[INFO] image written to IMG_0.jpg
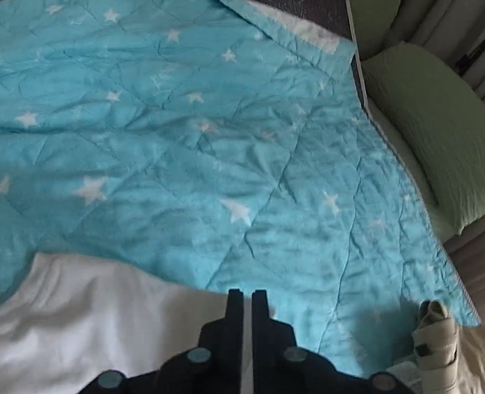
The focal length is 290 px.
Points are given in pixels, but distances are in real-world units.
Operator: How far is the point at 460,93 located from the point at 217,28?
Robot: 0.642 metres
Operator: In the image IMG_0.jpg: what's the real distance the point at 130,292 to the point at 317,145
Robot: 0.307 metres
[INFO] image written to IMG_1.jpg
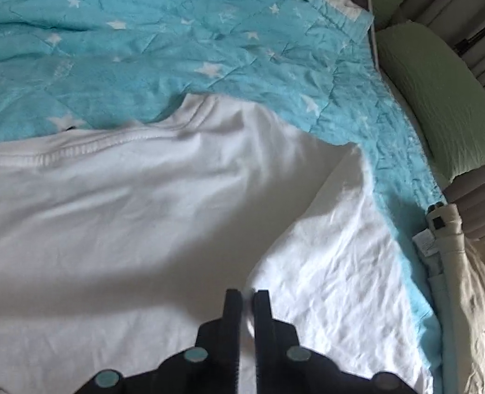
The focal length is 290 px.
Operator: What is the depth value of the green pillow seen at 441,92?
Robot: 0.648 metres
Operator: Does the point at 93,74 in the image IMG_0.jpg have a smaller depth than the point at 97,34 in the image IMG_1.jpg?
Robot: No
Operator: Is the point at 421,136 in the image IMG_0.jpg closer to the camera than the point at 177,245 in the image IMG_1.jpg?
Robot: No
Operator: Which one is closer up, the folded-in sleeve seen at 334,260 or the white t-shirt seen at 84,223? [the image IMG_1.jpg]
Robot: The white t-shirt
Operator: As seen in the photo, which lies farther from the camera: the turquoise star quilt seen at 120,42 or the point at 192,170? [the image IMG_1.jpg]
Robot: The turquoise star quilt seen at 120,42
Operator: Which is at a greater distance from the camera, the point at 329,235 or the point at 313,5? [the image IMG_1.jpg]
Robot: The point at 313,5
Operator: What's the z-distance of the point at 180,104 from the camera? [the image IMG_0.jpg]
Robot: 0.357 metres
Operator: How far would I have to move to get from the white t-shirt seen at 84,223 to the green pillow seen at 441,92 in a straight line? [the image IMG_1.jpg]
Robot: 0.899 metres
